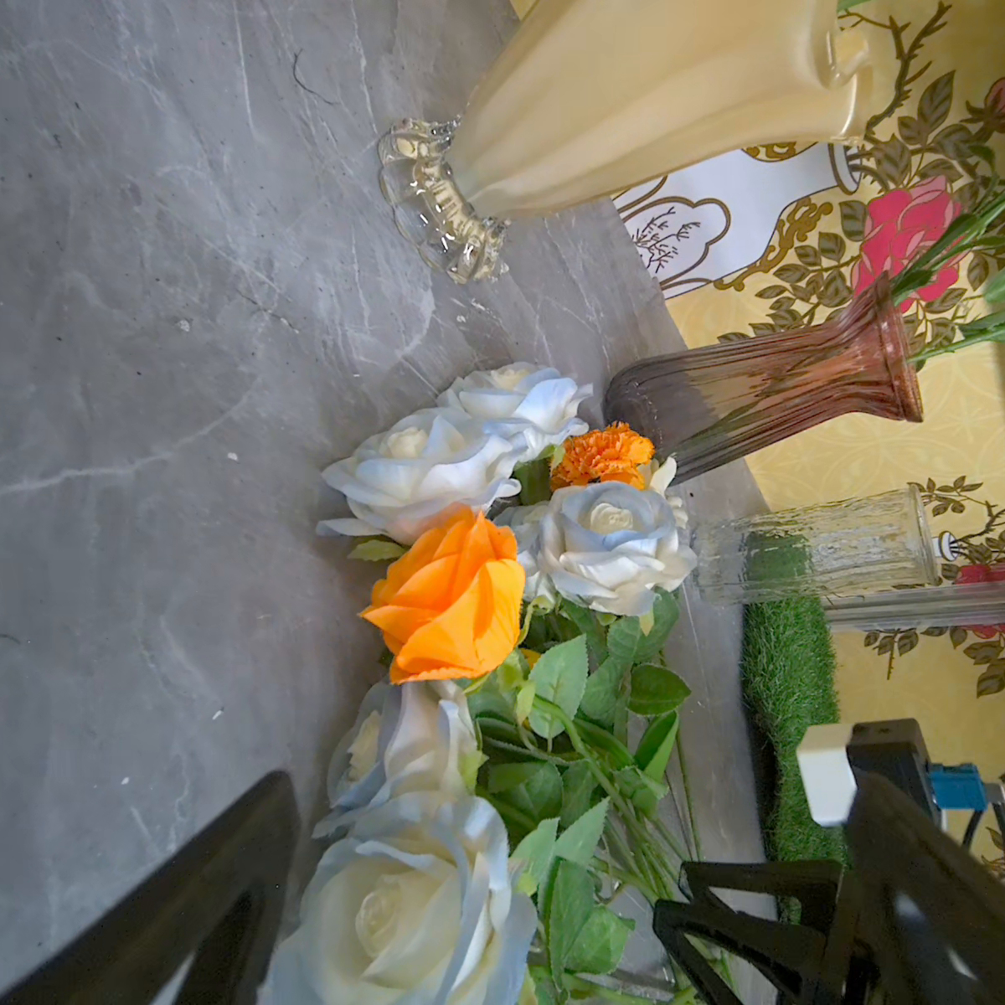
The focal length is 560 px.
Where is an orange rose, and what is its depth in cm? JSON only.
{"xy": [445, 601], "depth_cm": 20.2}
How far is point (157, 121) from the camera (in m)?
0.225
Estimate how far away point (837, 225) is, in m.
0.563
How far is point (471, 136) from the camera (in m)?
0.295
